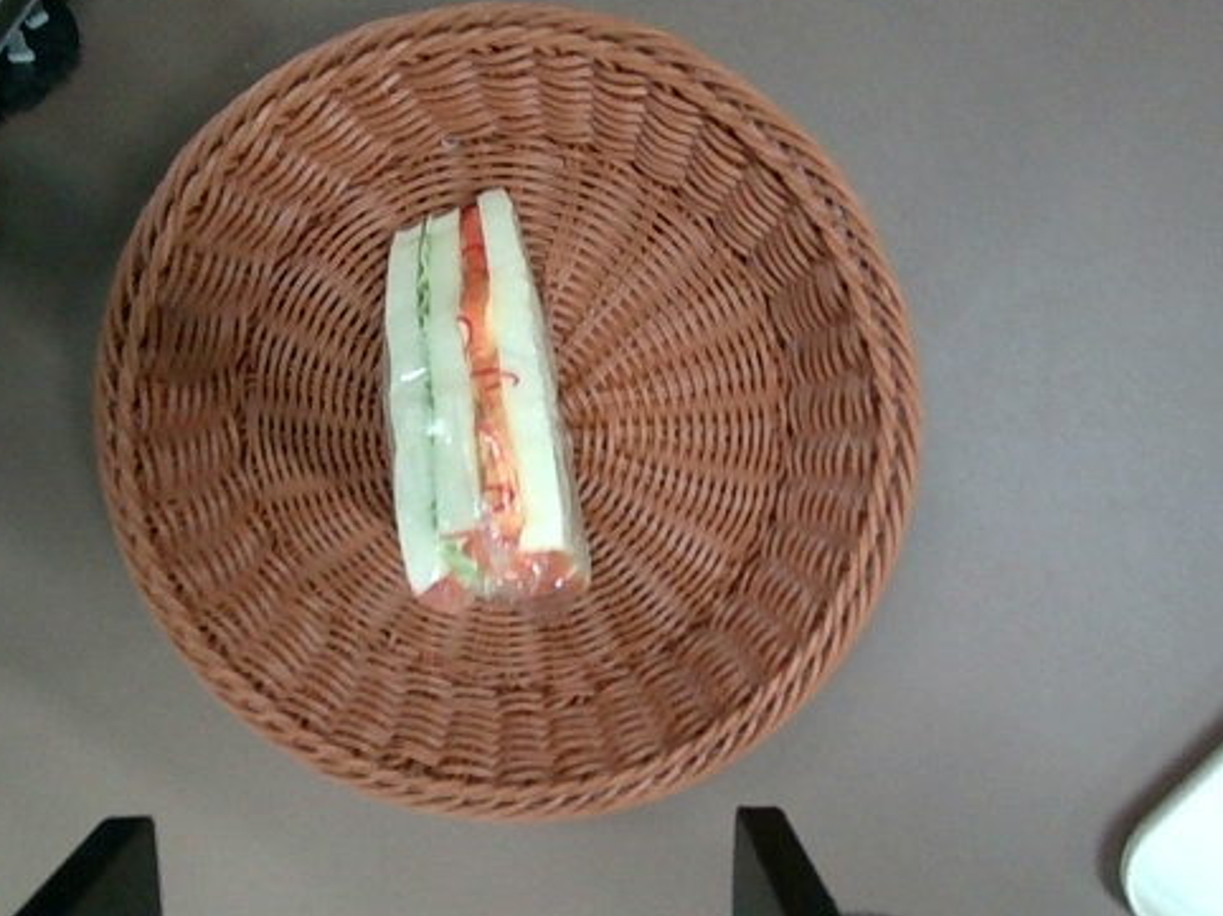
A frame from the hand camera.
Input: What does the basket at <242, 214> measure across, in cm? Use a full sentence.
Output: The physical width of the basket at <242, 214> comes out to 29.2 cm.
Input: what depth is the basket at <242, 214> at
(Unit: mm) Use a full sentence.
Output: The depth of the basket at <242, 214> is 353 mm.
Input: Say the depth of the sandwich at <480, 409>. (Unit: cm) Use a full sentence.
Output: The range from the camera to the sandwich at <480, 409> is 30.2 cm.
